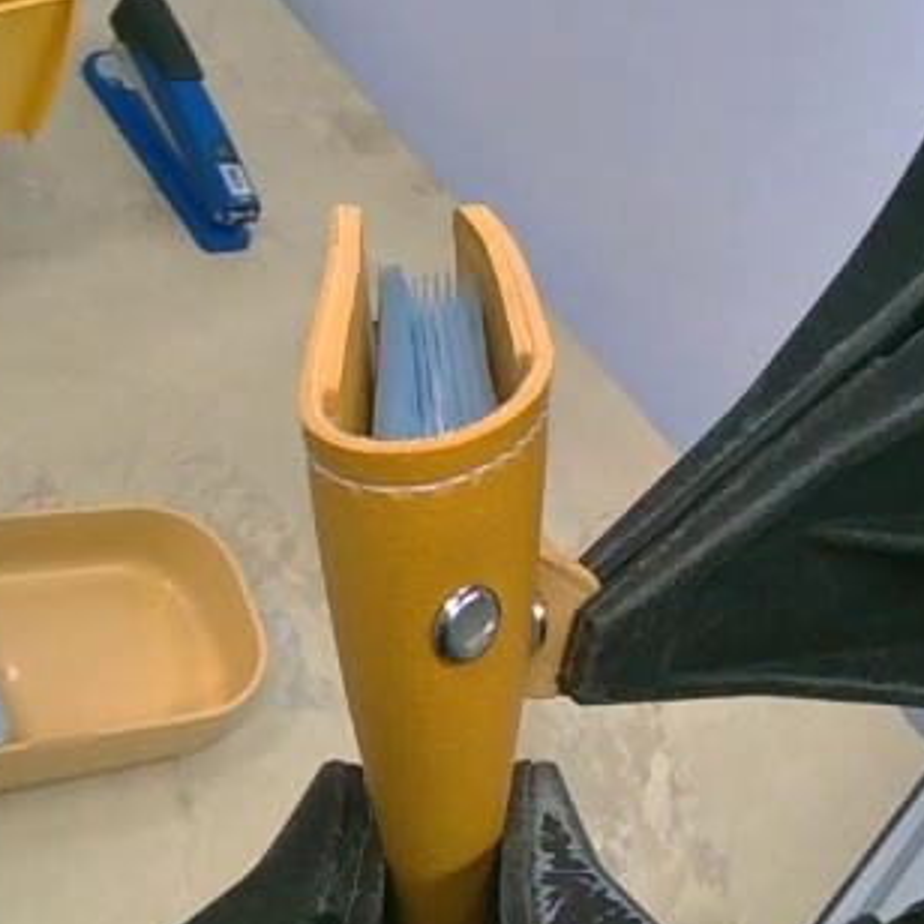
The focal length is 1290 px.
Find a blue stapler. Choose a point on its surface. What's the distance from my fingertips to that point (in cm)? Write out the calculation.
Where the fingertips would meet: at (458, 792), depth ≈ 14.8 cm
Blue stapler: at (148, 82), depth ≈ 70.8 cm
Ahead = object depth - fingertip depth = 70.8 - 14.8 = 56.0 cm
Right of the fingertips ≈ -20.1 cm
Down from the fingertips ≈ -29.6 cm
Distance = sqrt(ahead^2 + right^2 + down^2) = sqrt(56.0^2 + (-20.1)^2 + (-29.6)^2) = 66.5 cm
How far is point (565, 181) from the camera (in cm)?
84.7
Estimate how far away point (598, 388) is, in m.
0.839
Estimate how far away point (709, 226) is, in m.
0.800
